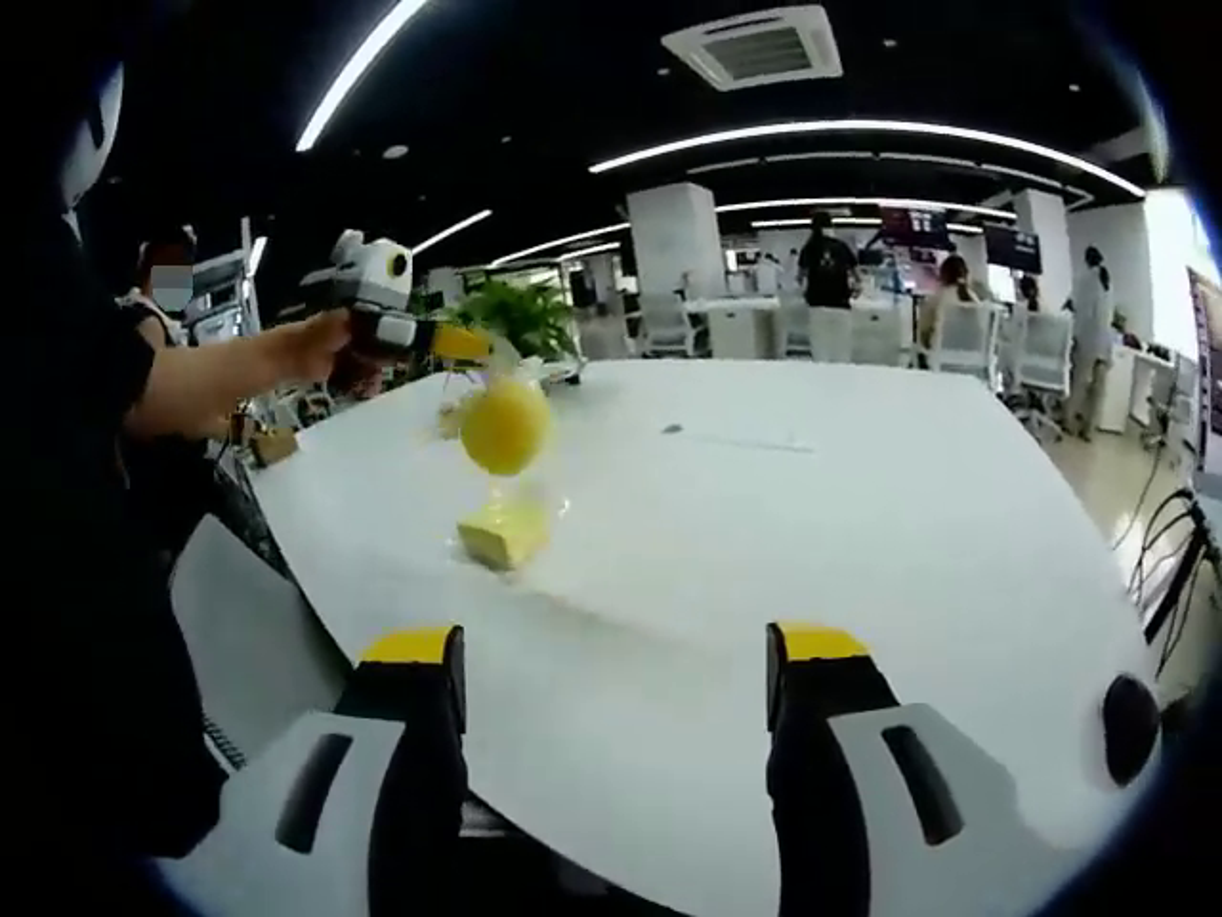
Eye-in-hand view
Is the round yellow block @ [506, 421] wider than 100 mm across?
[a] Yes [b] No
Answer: b
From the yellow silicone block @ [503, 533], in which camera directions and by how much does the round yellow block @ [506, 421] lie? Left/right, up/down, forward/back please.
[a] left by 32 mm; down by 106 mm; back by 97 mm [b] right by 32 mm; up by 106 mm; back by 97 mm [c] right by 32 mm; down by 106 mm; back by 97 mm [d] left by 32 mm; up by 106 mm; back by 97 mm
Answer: b
